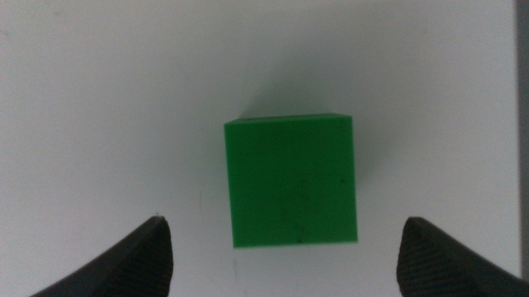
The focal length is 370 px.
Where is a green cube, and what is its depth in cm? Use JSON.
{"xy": [291, 181], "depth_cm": 14.7}
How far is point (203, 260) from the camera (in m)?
0.202
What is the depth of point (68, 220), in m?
0.201
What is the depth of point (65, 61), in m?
0.190
